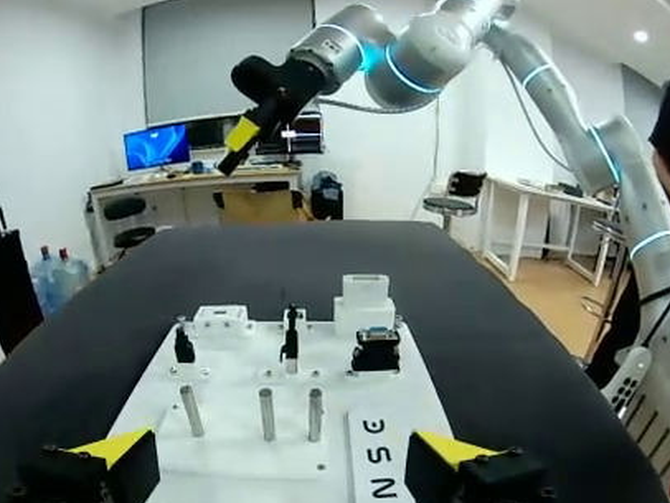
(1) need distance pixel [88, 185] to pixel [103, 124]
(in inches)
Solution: 22.3
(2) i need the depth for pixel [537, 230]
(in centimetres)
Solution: 302.9
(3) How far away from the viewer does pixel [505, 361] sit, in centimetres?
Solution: 30.9
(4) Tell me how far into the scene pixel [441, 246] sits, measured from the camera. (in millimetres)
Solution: 682
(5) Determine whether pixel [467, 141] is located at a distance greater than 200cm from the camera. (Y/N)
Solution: Y
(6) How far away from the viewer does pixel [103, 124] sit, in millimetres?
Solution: 2298
